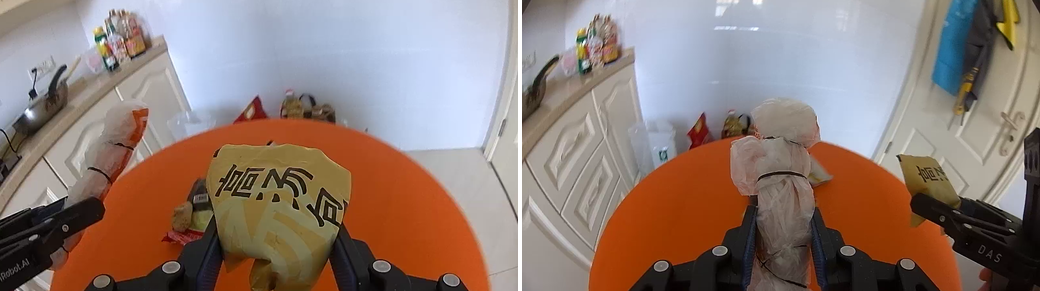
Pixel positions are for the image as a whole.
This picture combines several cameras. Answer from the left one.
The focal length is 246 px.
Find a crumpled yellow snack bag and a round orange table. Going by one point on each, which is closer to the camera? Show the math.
Crumpled yellow snack bag: pixel (279, 214), depth ≈ 9.2 cm
Round orange table: pixel (419, 197), depth ≈ 24.6 cm
Compare the depths: 9.2 < 24.6
Closer: crumpled yellow snack bag
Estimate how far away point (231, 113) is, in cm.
135.3
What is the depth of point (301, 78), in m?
1.144
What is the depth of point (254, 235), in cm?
9.0
